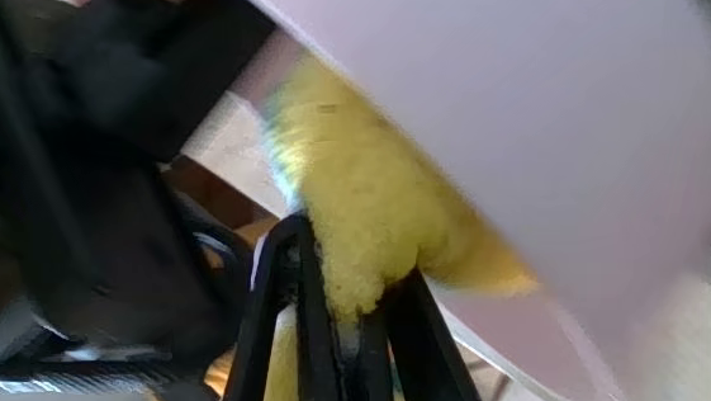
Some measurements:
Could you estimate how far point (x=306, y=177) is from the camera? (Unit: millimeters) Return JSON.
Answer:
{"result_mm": 126}
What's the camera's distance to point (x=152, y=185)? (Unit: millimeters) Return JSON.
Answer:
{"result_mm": 199}
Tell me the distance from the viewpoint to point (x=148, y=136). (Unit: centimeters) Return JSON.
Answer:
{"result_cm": 19.0}
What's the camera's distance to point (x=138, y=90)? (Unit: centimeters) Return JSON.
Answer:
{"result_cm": 18.1}
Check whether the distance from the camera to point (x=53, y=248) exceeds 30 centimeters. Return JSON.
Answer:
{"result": false}
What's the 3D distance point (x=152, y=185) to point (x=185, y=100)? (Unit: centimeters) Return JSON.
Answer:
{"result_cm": 2.4}
